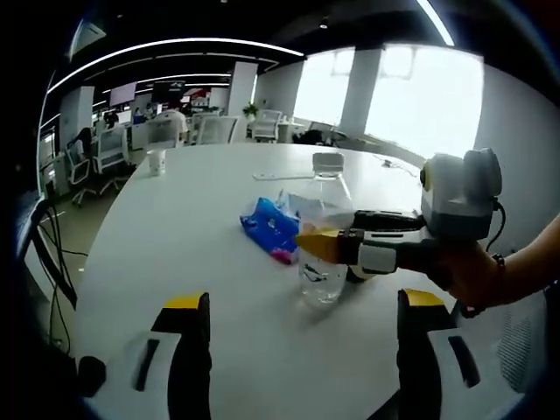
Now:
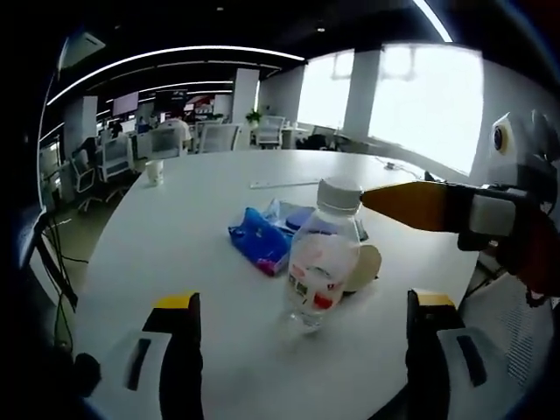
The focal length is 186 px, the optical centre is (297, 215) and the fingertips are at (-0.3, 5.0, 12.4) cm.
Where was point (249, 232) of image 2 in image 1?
[262, 222]
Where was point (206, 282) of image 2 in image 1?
[218, 273]
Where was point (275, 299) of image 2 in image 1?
[292, 287]
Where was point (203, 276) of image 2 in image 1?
[214, 267]
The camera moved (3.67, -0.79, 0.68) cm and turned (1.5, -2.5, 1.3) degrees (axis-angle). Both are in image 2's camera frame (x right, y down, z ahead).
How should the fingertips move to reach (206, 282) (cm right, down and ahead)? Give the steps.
Match in image 1: (218, 273)
Lens distortion: too large to triangulate
Depth by eye ≈ 23.5 cm
Right of the camera ≈ -13.3 cm
Down from the camera ≈ 9.7 cm
Offset = (right, down, depth) - fingertips = (-13.3, 9.7, 23.5) - (-0.3, 5.0, 12.4) = (-13.0, 4.7, 11.1) cm
Would closing now pinch that exact spot? no
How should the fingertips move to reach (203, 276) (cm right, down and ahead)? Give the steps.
Match in image 1: (214, 267)
Lens distortion: too large to triangulate
Depth by eye ≈ 24.4 cm
Right of the camera ≈ -14.3 cm
Down from the camera ≈ 9.1 cm
Offset = (right, down, depth) - fingertips = (-14.3, 9.1, 24.4) - (-0.3, 5.0, 12.4) = (-14.0, 4.1, 12.0) cm
Would closing now pinch that exact spot? no
